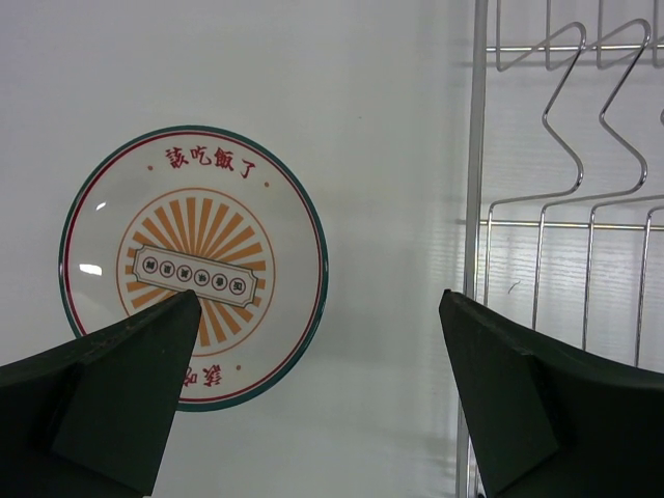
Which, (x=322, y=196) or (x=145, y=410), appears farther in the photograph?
(x=322, y=196)

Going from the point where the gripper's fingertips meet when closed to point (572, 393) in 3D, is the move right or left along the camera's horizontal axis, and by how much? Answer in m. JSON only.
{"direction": "right", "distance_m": 0.046}

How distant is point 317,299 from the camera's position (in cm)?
28.1

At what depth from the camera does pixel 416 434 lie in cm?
28.6

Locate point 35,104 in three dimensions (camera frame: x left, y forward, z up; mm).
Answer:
(237, 318, 115)

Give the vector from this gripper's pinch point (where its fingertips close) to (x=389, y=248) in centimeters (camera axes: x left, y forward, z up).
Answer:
(-4.4, 13.5, 1.9)

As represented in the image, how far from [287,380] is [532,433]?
236mm

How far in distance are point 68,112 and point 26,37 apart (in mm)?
69

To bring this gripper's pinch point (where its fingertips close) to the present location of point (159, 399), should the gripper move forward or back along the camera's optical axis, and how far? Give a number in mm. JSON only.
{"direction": "back", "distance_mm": 35}

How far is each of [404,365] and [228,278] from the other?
140 mm

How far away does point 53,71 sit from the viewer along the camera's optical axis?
31.5 centimetres

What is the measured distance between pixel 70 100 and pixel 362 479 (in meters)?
0.363

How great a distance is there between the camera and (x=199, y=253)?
0.978 feet

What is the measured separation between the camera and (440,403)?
283mm

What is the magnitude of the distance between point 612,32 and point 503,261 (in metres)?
0.164

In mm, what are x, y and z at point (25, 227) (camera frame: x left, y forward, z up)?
(248, 321, 17)

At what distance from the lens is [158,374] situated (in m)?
0.113

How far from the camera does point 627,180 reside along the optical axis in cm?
26.3

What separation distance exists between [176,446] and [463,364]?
272 millimetres

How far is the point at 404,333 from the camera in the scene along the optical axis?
0.934ft

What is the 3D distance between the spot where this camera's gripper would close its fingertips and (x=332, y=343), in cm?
15.1

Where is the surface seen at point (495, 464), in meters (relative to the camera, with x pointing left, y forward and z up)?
(-0.039, 0.098, -0.053)

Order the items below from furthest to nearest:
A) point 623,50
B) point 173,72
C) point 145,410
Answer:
point 173,72 > point 623,50 > point 145,410

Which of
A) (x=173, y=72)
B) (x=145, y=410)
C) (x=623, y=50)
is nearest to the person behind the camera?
(x=145, y=410)

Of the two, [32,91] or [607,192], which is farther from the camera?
[32,91]

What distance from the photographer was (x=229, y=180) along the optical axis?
0.291 m

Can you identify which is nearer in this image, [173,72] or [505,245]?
[505,245]
